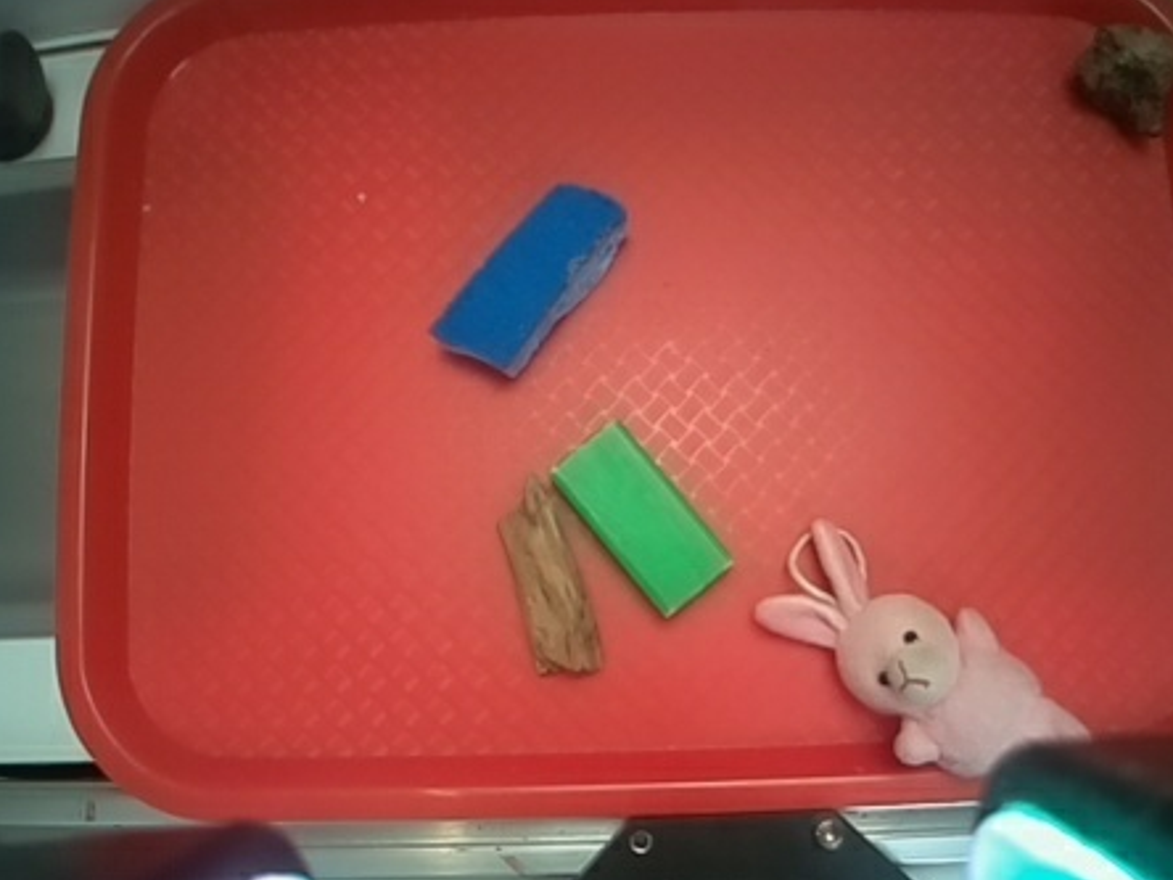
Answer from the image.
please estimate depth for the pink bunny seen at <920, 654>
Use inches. 10.1 in
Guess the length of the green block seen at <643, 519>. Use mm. 62 mm
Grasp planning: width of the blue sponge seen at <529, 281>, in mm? 31 mm
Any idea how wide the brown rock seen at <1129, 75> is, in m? 0.035 m
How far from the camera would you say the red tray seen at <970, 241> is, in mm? 300 mm
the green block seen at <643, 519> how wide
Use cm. 3.0 cm
